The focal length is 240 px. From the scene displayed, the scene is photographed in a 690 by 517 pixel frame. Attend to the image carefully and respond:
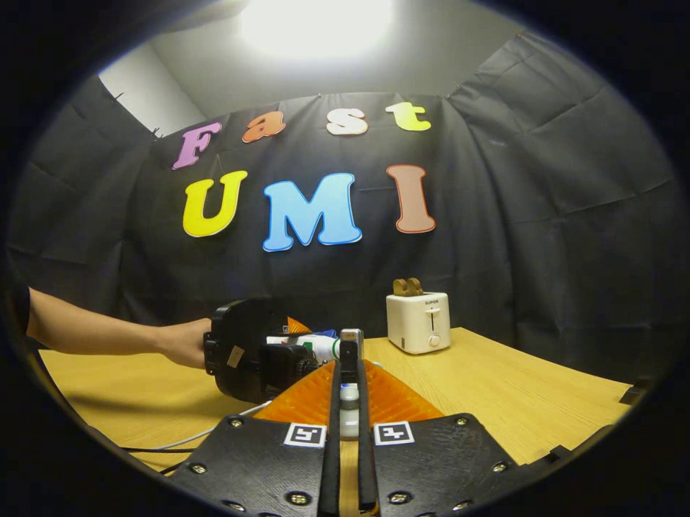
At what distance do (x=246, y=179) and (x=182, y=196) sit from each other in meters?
0.343

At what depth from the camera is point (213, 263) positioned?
0.777 metres

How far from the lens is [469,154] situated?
73.7 cm

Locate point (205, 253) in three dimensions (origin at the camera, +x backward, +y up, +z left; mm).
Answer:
(-781, 25, 551)

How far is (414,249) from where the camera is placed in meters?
0.775

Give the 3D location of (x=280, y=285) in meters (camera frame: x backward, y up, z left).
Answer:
(-0.767, -0.106, 0.224)

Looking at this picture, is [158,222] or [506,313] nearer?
[506,313]

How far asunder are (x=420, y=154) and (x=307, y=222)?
0.584m

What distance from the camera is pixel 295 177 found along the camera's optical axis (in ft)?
2.791

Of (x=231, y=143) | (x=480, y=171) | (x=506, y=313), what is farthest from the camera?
(x=231, y=143)

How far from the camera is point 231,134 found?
3.124 feet

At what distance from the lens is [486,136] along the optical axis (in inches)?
26.26

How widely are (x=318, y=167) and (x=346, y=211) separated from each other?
0.261 metres

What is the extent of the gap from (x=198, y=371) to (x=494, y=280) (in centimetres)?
90.7

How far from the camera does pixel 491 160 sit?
0.660 meters

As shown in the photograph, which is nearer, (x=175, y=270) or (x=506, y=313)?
(x=506, y=313)

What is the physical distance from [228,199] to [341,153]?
0.517 meters

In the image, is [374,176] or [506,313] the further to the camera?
[374,176]

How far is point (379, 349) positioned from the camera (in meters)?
0.591

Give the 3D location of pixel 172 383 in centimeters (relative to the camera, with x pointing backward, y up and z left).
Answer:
(-30.7, -29.9, 37.0)

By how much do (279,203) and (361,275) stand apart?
0.431 metres

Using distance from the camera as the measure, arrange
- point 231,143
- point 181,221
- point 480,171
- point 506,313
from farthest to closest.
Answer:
point 231,143 → point 181,221 → point 480,171 → point 506,313

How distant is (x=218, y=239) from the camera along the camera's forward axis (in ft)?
2.599
